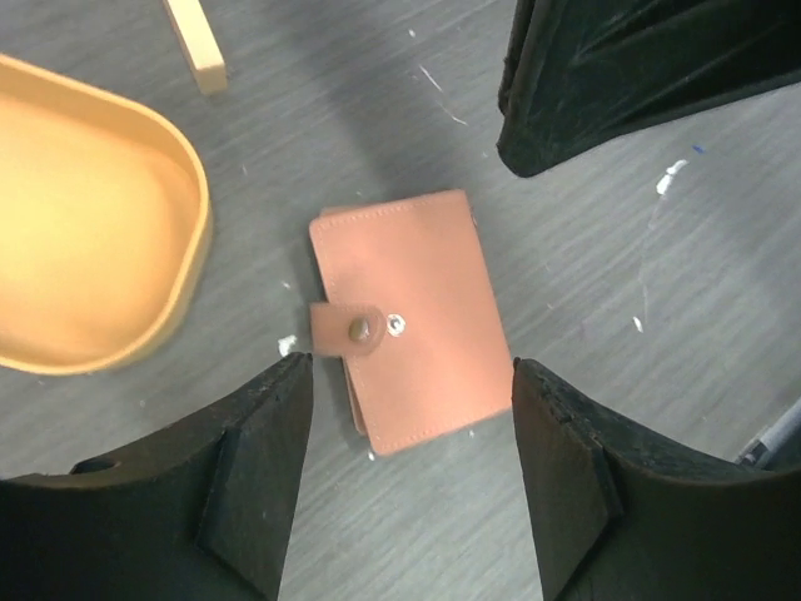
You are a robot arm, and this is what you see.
[request] Is the oval tan tray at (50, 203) to the gripper's left or to its right?
1: left 2: right
[reply] 1
[request] If we only count the gripper's forward direction, how far is the oval tan tray from the fingertips?
1: 92 mm 2: 130 mm 3: 65 mm
[reply] 1
[request] How far laterally do the gripper fingers have to travel to be aligned with the card holder at (407, 319)?
[reply] 3 mm to the left
